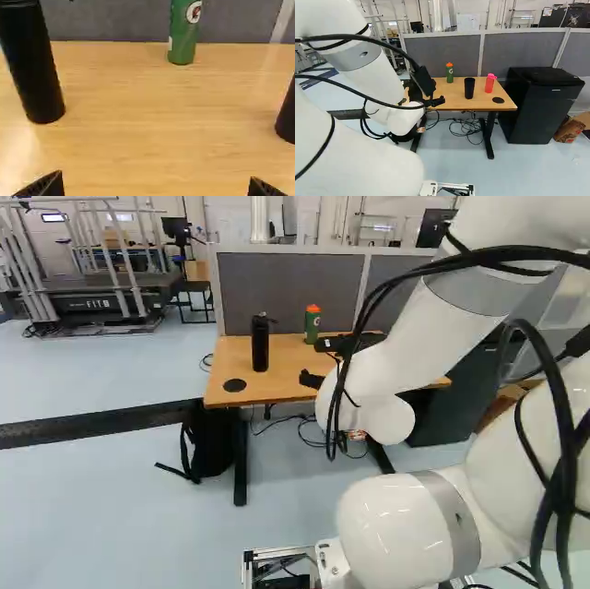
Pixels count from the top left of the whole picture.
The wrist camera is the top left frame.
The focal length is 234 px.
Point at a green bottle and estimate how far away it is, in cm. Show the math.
Position in the image: (184, 19)
Endpoints: (169, 15), (199, 18)
Span in the image = √((199 - 169)² + (18 - 15)²) = 30 px
Actual span ≈ 7.3 cm
Depth = focal length · actual span / span in the image = 234 · 7.3 / 30 = 56.9 cm
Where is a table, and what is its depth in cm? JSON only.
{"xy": [147, 127], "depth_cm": 44.4}
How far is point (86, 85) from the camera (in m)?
0.56
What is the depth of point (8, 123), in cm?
43.7
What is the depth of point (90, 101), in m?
0.51
